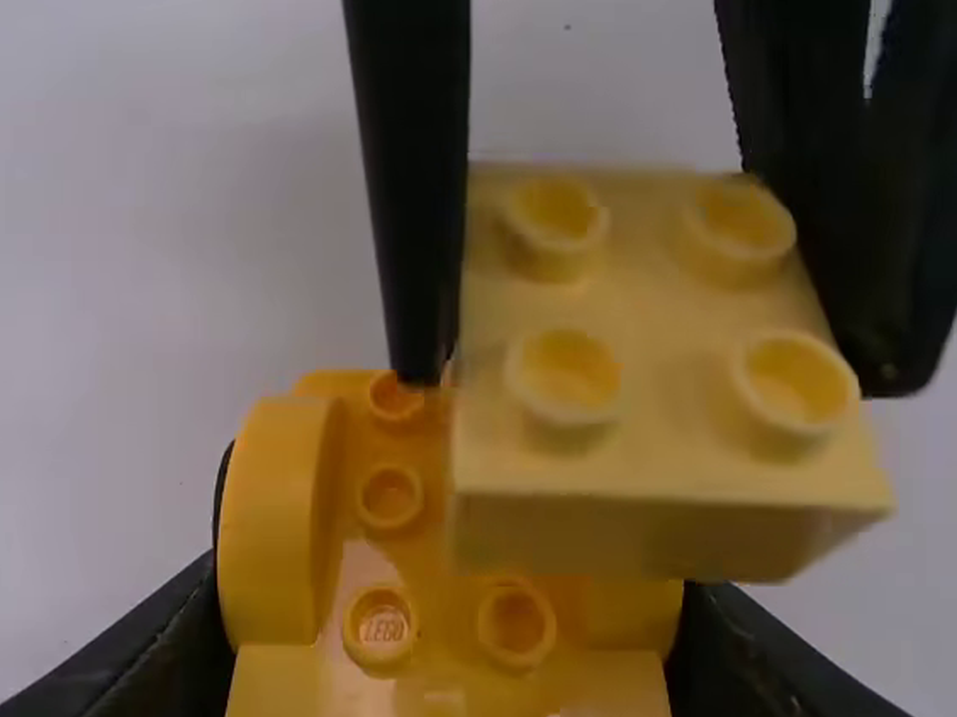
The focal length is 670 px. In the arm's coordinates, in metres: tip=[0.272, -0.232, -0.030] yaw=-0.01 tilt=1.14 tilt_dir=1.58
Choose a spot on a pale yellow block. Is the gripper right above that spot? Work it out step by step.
Pale yellow block: pixel (682, 485)
Going straight down, the gripper lands at: (442, 588)
Gap right in the image ≈ 0.020 m
Gap up in the image ≈ -0.011 m (measured in the arm's xy plane; from this camera angle, the point appears above the landing spot)
Image right, in the arm's axes = (cos(yaw), sin(yaw)) = (cos(-0.01), sin(-0.01)) = (1.000, -0.010)
Image up, in the arm's axes = (-sin(yaw), cos(yaw)) = (0.010, 1.000)
Move = gap right * image right + gap up * image up = 0.020 * (1.000, -0.010) + (-0.011) * (0.010, 1.000) = (0.020, -0.011) m
New position = tip + move = (0.272, -0.232) + (0.020, -0.011) = (0.292, -0.243) m
Length of the move = sqrt(0.020^2 + (-0.011)^2) = 0.023 m
Lined up (within 0.02 m)? 0.023 >= 0.02, so no
